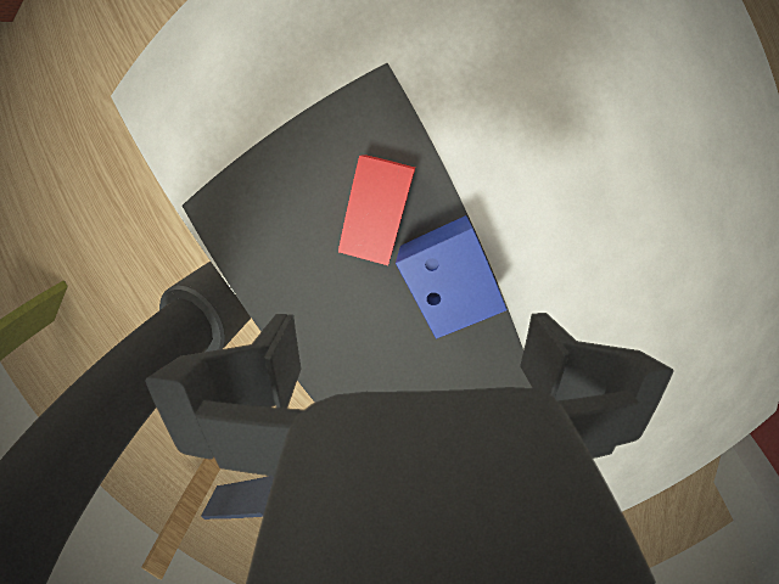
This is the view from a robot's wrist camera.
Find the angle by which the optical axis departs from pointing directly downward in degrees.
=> 25
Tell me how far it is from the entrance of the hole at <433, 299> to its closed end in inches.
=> 0.6
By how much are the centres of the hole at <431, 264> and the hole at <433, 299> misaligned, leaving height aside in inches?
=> 1.0
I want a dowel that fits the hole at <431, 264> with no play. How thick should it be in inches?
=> 0.4
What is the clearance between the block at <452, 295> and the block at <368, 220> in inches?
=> 0.2
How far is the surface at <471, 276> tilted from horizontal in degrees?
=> 0
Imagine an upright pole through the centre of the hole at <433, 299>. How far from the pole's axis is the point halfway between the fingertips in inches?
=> 1.8
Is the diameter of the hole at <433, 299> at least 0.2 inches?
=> yes
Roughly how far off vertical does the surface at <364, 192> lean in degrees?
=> 90
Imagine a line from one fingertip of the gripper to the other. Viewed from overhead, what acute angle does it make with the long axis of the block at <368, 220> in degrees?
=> 76
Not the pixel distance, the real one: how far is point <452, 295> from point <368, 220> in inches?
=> 3.2
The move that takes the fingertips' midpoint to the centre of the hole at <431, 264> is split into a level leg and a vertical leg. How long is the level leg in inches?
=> 0.8
